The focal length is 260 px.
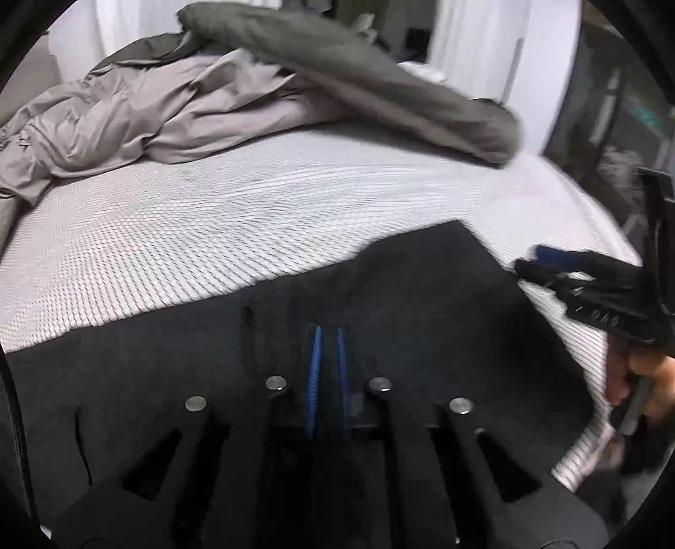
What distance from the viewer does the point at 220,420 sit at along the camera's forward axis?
0.062 metres

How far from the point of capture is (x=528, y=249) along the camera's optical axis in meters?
0.376

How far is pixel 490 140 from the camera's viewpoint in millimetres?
498

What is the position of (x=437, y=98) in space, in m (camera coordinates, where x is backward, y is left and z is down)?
(-0.442, -0.225, -0.372)

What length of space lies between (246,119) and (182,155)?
0.511ft

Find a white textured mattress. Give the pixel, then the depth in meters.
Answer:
(211, 220), 0.327 meters

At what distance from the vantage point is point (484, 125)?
0.481 metres

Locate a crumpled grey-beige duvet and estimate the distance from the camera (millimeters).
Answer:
[139, 114], 346 millimeters

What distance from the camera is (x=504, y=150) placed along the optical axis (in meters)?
0.521

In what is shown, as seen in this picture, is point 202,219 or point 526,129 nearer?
point 202,219

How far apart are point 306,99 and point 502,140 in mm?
505

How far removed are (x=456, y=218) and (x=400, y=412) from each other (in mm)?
393

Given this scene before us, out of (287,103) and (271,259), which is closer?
(271,259)

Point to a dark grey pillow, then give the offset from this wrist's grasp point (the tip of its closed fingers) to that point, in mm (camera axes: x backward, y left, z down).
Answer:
(359,80), offset (-293, -53, -417)

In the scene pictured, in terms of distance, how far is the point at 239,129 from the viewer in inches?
18.40

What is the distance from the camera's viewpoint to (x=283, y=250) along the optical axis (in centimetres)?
30.1

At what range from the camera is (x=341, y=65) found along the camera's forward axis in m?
0.408

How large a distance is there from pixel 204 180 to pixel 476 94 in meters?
2.044

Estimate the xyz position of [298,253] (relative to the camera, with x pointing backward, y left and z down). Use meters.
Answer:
(-0.299, 0.040, -0.020)
